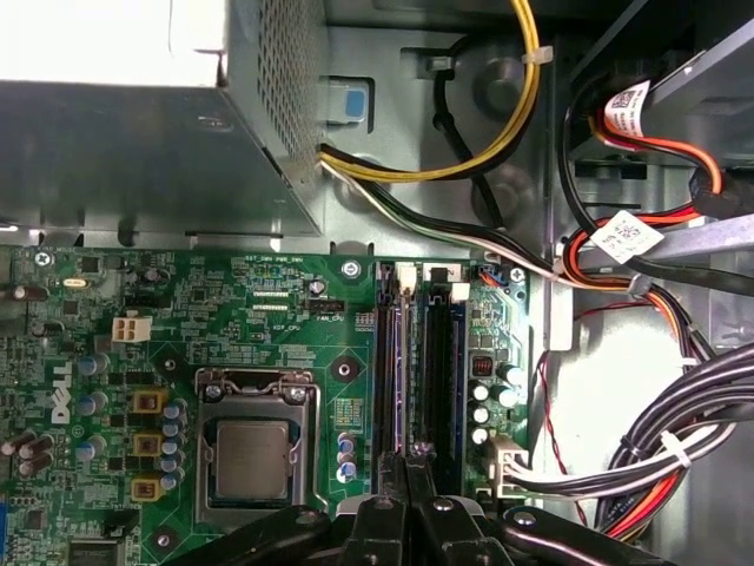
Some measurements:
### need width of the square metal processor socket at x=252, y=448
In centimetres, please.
3.0 cm

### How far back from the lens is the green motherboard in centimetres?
20.0 cm

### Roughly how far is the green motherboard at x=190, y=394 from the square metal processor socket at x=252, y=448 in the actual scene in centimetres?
3.6 cm

